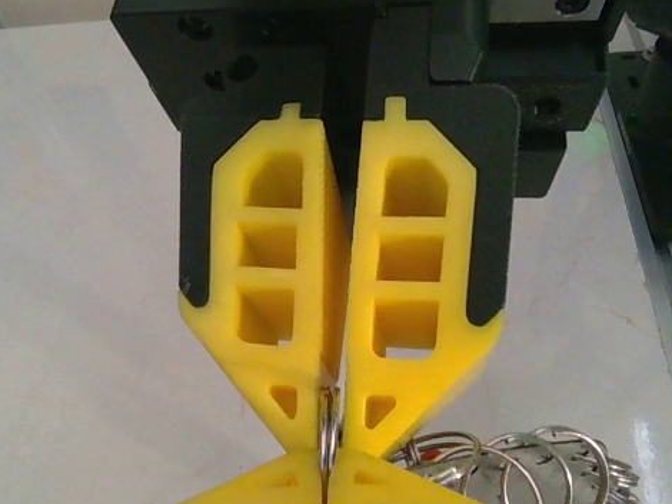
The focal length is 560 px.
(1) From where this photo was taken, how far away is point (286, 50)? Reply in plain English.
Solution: Relative to the camera, point (286, 50) sits at a depth of 10.8 centimeters.
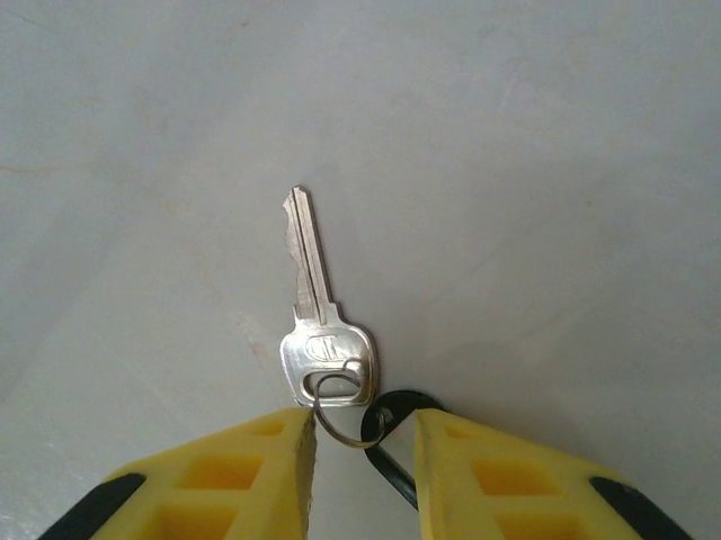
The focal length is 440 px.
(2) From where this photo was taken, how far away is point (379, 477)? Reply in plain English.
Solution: Relative to the camera, point (379, 477) sits at a depth of 10.4 centimeters.
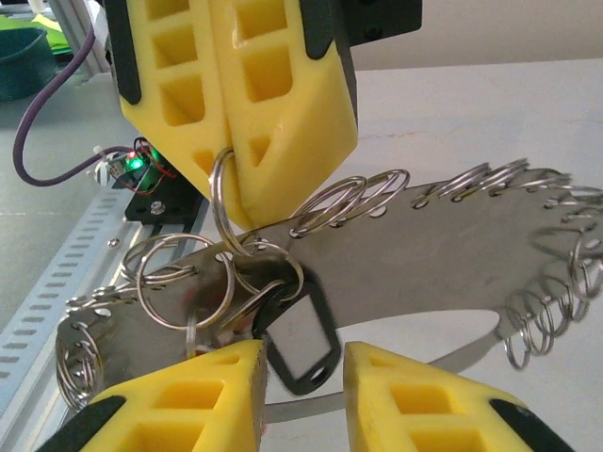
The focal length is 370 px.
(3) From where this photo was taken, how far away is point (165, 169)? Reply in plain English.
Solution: Relative to the camera, point (165, 169) sits at a depth of 38.8 centimeters.
